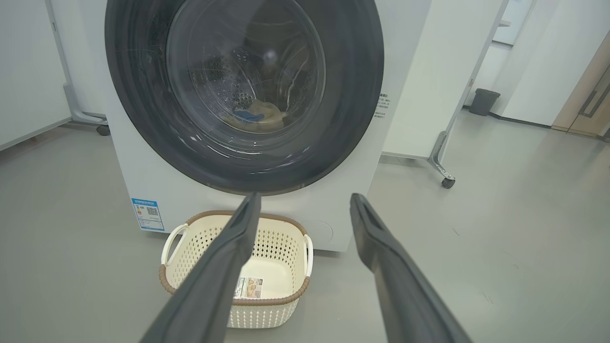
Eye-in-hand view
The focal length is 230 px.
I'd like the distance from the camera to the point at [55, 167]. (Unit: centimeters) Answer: ~82.7cm
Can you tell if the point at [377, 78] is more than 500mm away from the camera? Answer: no
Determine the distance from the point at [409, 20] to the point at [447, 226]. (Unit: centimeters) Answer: ~77.3cm
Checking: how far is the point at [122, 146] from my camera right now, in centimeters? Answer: ~47.9cm
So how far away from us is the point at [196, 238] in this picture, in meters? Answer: ~0.544m
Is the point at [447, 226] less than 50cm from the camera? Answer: no
